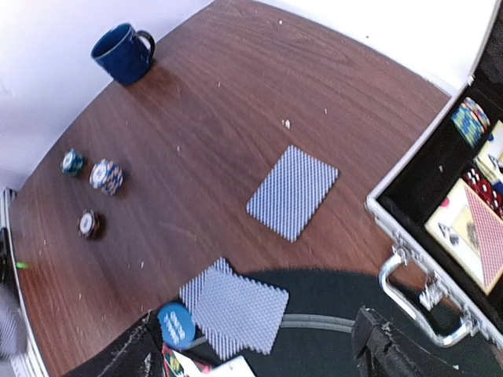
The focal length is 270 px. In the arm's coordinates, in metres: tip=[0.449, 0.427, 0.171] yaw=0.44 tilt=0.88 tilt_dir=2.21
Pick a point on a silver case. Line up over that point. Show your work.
Silver case: at (441, 286)
Spot straight below the gripper: (299, 312)
Offset right in the image ≈ 0.125 m
Offset up in the image ≈ 0.007 m
Image right, in the arm's axes = (cos(yaw), sin(yaw)) = (cos(0.44), sin(0.44)) = (0.905, 0.426)
Image up, in the arm's axes = (-sin(yaw), cos(yaw)) = (-0.426, 0.905)
Move = offset right · image right + offset up · image up = 0.125 · (0.905, 0.426) + 0.007 · (-0.426, 0.905) = (0.110, 0.060) m
Target = tip + move = (0.449, 0.427) + (0.110, 0.060) = (0.559, 0.487) m
Length of the move = √(0.110² + 0.060²) = 0.125 m
Lined up to begin with (within 0.02 m)? 0.125 ≥ 0.02, so no
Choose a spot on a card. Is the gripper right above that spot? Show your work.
Card: at (467, 228)
Spot straight below the gripper: (299, 312)
Offset right in the image ≈ 0.163 m
Offset up in the image ≈ 0.052 m
Image right, in the arm's axes = (cos(yaw), sin(yaw)) = (cos(0.44), sin(0.44)) = (0.905, 0.426)
Image up, in the arm's axes = (-sin(yaw), cos(yaw)) = (-0.426, 0.905)
Move = offset right · image right + offset up · image up = 0.163 · (0.905, 0.426) + 0.052 · (-0.426, 0.905) = (0.125, 0.116) m
Target = tip + move = (0.449, 0.427) + (0.125, 0.116) = (0.574, 0.543) m
Length of the move = √(0.125² + 0.116²) = 0.171 m
Lined up (within 0.02 m)? 0.171 ≥ 0.02, so no
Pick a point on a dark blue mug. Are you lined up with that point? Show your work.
Dark blue mug: at (121, 53)
Spot straight below the gripper: (299, 312)
Offset right in the image ≈ -0.240 m
Offset up in the image ≈ 0.363 m
Image right, in the arm's axes = (cos(yaw), sin(yaw)) = (cos(0.44), sin(0.44)) = (0.905, 0.426)
Image up, in the arm's axes = (-sin(yaw), cos(yaw)) = (-0.426, 0.905)
Move = offset right · image right + offset up · image up = -0.240 · (0.905, 0.426) + 0.363 · (-0.426, 0.905) = (-0.372, 0.226) m
Target = tip + move = (0.449, 0.427) + (-0.372, 0.226) = (0.077, 0.653) m
Length of the move = √((-0.372)² + 0.226²) = 0.435 m
Lined up (within 0.02 m)? 0.435 ≥ 0.02, so no
